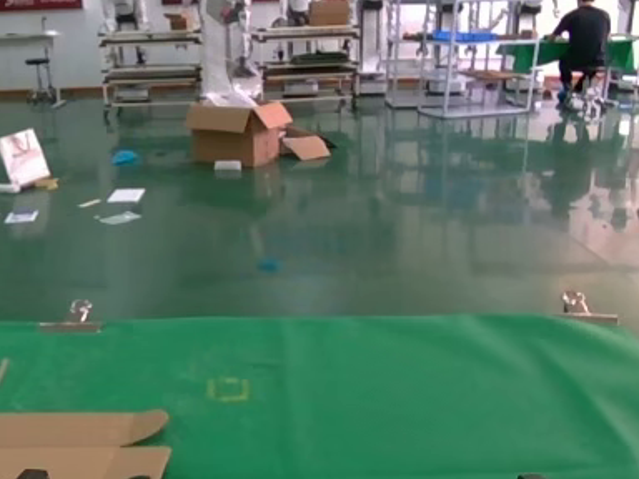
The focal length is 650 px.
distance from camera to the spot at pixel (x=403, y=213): 13.0 feet
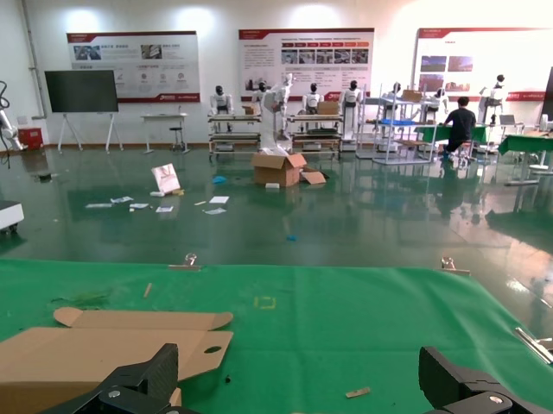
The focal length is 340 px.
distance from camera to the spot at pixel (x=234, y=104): 22.4 feet
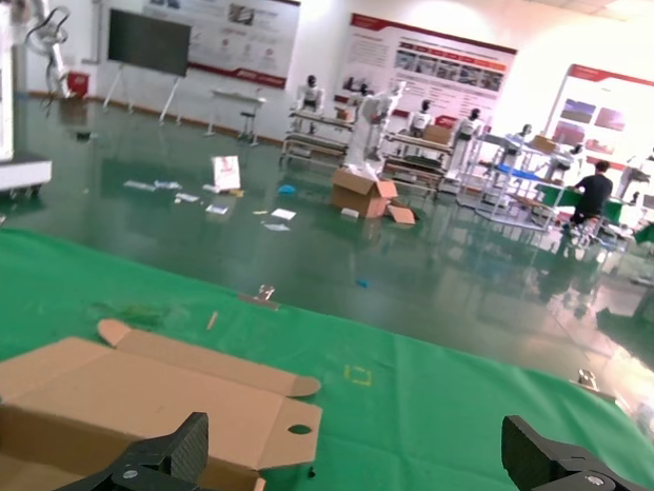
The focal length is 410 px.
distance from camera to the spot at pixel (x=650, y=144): 20.4 feet
